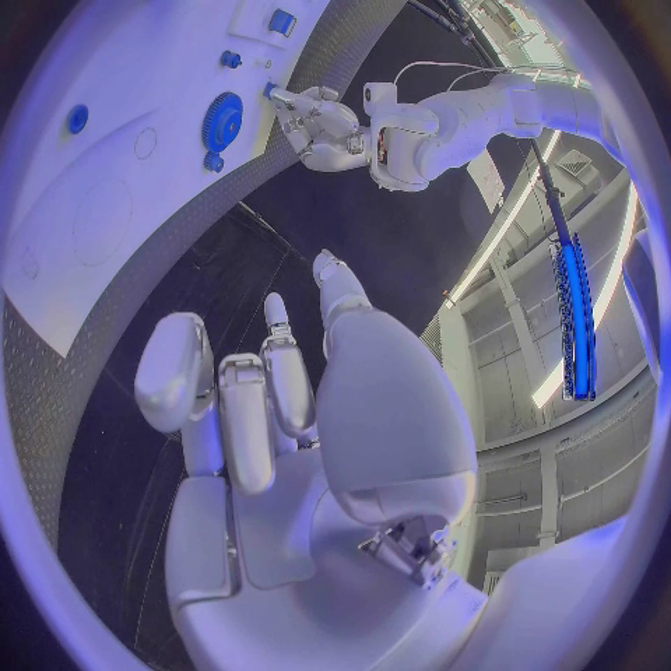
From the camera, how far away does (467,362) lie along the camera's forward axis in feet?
7.430

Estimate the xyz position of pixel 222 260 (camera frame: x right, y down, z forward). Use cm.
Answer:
(-47.6, -26.4, 74.5)

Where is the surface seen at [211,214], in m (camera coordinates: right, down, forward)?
(-0.197, -0.161, 0.258)

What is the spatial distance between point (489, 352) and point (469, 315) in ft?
2.290

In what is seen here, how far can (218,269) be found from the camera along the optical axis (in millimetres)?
727

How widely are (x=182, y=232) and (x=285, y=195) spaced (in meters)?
0.778

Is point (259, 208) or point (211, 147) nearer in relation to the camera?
point (211, 147)

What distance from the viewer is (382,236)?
0.925 m

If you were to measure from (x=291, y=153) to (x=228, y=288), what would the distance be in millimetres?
520

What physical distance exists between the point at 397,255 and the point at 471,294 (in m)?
2.787

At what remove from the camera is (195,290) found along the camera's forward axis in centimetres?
65.1

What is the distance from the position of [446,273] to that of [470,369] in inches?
77.55

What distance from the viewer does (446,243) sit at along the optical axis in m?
0.910

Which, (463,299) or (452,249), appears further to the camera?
(463,299)

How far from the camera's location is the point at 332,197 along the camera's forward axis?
0.848m

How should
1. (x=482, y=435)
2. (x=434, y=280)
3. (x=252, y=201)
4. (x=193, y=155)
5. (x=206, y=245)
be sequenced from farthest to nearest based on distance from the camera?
(x=482, y=435) > (x=434, y=280) > (x=252, y=201) > (x=206, y=245) > (x=193, y=155)

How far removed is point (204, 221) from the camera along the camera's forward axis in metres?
0.247

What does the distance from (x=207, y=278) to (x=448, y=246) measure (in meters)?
1.234

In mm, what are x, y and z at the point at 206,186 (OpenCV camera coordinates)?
(-170, -163, 198)

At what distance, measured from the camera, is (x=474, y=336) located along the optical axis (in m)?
2.635

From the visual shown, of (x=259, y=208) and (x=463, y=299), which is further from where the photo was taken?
(x=463, y=299)

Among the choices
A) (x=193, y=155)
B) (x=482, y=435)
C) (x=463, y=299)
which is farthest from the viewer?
(x=463, y=299)

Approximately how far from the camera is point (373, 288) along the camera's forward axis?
3.473ft
